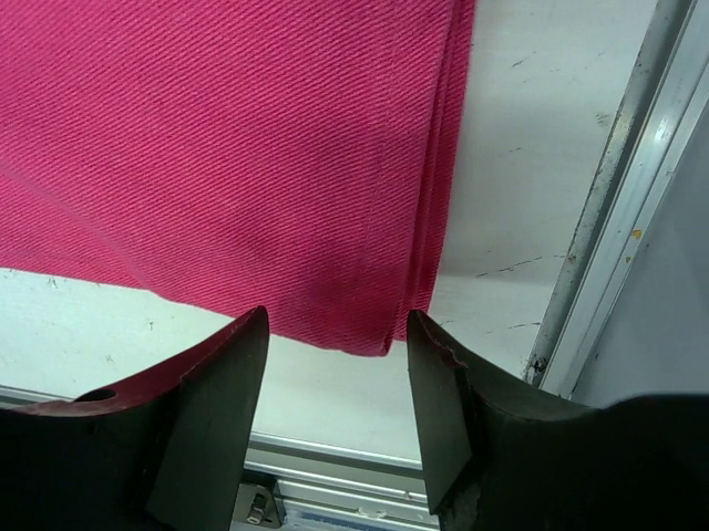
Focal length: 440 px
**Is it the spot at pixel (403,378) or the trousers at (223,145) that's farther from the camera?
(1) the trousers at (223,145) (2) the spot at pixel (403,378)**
(2)

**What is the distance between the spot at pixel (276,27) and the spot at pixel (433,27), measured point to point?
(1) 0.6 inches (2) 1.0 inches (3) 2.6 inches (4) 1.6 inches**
(4)

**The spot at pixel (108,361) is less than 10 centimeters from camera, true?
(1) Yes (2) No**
(2)

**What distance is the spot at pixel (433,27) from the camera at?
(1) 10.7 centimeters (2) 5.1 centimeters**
(1)

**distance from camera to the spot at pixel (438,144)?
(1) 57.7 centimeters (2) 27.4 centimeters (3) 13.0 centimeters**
(3)

